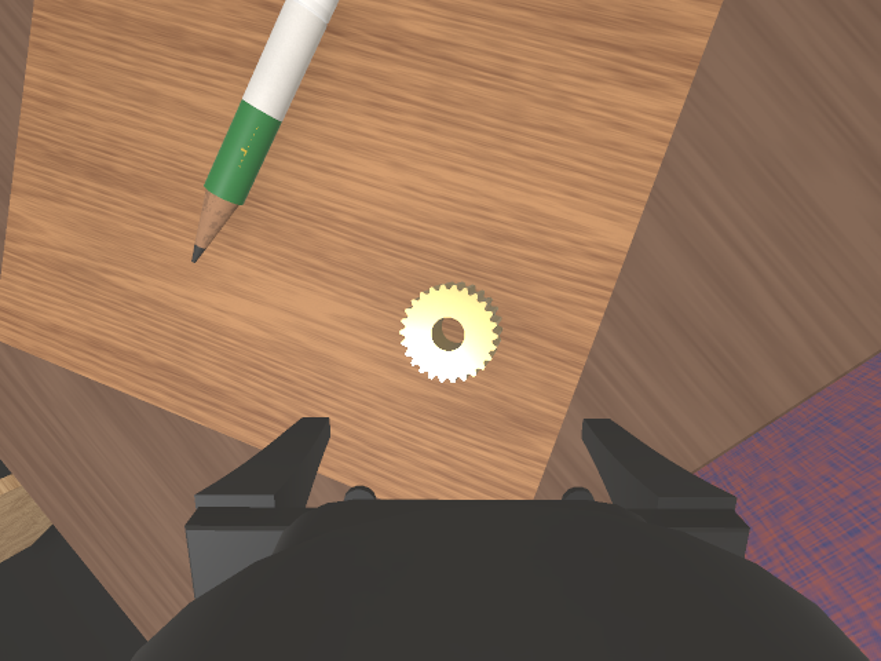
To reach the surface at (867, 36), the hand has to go right.
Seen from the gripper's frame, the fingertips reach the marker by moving 0.076m left, 0.088m up and 0.107m forward.
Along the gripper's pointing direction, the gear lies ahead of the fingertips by 0.079m.
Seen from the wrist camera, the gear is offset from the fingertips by 0.006m left.
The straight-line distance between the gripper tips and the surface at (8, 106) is 0.284m.
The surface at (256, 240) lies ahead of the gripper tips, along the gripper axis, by 0.120m.
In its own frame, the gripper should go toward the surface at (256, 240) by 0.087m left and 0.036m up.
